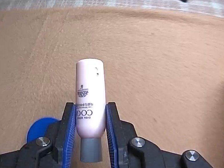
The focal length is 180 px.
Width-wise, the pink bottle located at column 90, row 97 comes in at 1.9 centimetres.
As far as I can tell, the pink bottle located at column 90, row 97 is 11.3 centimetres from the camera.
